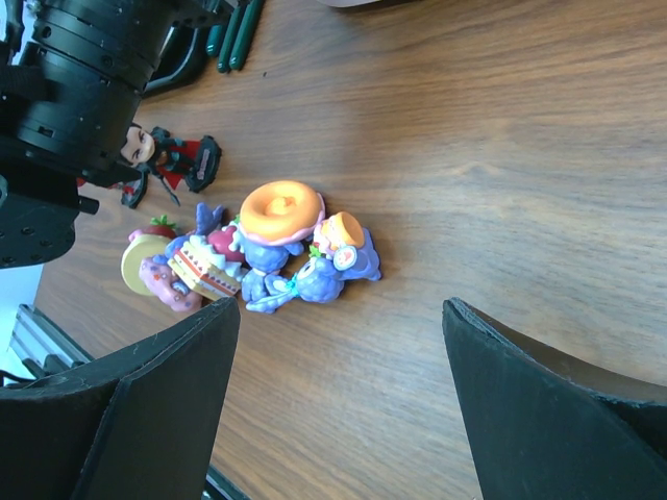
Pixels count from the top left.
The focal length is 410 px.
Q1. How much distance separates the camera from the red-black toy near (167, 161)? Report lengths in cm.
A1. approx. 38.3 cm

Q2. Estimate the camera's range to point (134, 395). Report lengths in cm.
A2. approx. 7.7 cm

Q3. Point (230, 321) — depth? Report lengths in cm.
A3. approx. 14.0 cm

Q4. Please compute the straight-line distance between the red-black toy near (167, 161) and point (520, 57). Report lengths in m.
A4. approx. 0.307 m

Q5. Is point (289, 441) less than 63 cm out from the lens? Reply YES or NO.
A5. YES

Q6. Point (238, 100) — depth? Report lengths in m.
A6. approx. 0.396 m

